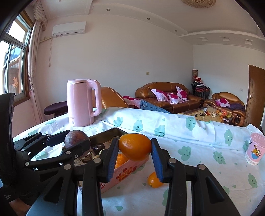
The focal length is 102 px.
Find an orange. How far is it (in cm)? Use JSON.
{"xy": [135, 144], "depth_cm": 10.4}
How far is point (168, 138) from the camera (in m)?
0.354
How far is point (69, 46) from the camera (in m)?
1.522
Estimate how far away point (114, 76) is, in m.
2.254
